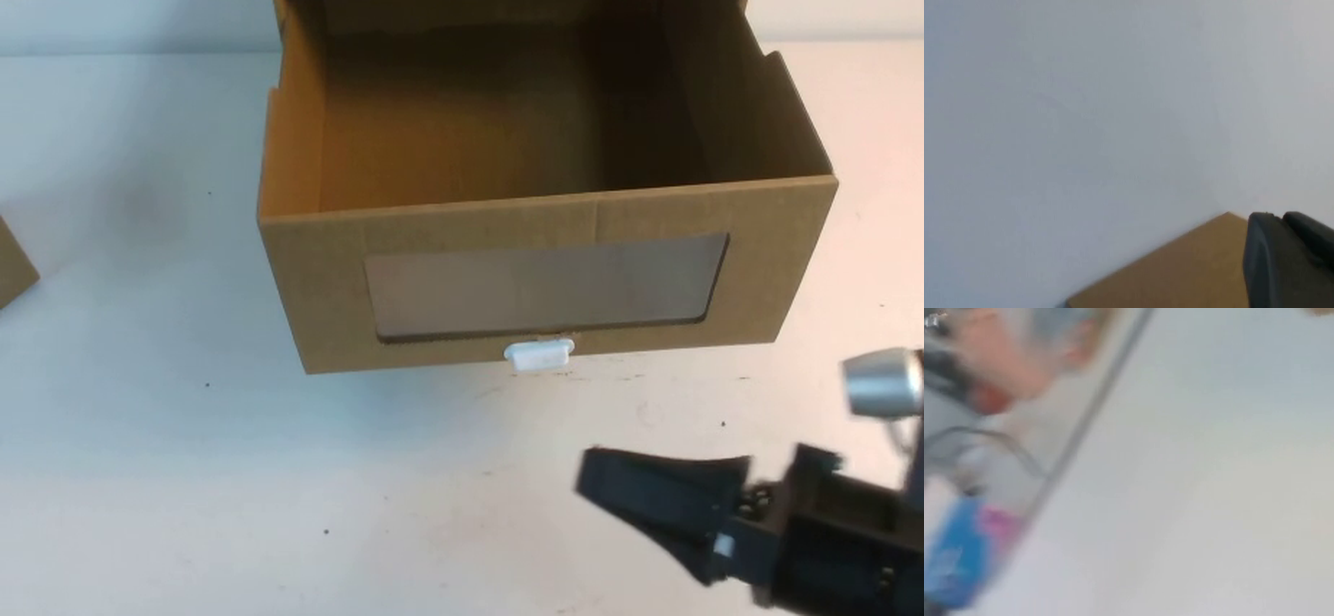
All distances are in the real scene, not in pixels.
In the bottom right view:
### What is the distance between point (1212,463) and point (1182,363), measured point to point? Reply in plain English.
~0.199m

### How far from the camera would you say point (1019,448) is? Reply in plain English.
It's roughly 1.178m from the lens.

### Looking at this photo, is point (1182,363) or point (999,522) farther from where the picture was taken? Reply in plain English.
point (999,522)

### point (1287,488) or point (1036,406) nearer to camera
Reply in plain English.
I'd say point (1287,488).

### Estimate the camera's range to point (1265,370). Reply in plain English.
0.624m from the camera.

### i need the depth for point (1212,463)
Reply in plain English.
0.620m.

### Work out how far point (999,522) is from point (1287,488). Reply in plain English.
My estimate is 0.547m.

